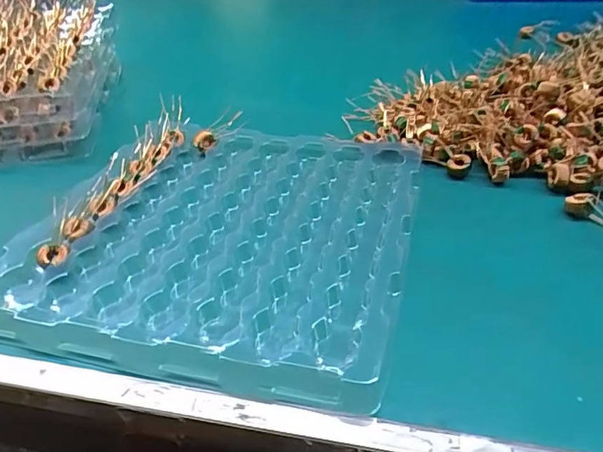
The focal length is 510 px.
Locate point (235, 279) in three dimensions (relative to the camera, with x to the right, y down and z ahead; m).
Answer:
(-0.046, 0.038, 0.360)

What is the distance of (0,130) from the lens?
0.52m

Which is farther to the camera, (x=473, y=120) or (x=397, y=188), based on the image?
(x=473, y=120)

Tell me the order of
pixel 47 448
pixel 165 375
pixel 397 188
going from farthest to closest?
pixel 397 188 > pixel 47 448 > pixel 165 375

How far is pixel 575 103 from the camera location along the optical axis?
48.6 centimetres

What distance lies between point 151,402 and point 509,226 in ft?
0.98

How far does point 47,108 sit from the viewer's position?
0.52 metres

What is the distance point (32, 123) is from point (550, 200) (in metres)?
0.50

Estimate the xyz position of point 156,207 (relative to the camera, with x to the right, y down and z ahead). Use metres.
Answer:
(-0.126, -0.016, 0.444)

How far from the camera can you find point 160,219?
0.42 metres

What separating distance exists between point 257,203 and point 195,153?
12.6cm

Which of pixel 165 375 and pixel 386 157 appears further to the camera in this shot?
pixel 386 157

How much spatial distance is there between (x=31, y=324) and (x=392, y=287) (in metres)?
0.23

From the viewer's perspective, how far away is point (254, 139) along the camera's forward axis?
51.9 centimetres

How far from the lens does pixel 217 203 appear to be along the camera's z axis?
429 millimetres

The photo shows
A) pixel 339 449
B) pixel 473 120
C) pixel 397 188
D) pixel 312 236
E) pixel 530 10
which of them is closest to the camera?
pixel 339 449

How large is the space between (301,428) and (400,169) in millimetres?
266

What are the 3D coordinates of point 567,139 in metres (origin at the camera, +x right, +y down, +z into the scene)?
(0.245, -0.079, 0.464)

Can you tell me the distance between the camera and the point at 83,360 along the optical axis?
31.2cm

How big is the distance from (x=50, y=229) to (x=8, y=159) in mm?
177

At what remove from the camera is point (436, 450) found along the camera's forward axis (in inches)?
9.96

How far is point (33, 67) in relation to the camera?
560 millimetres

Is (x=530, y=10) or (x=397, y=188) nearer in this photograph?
(x=397, y=188)
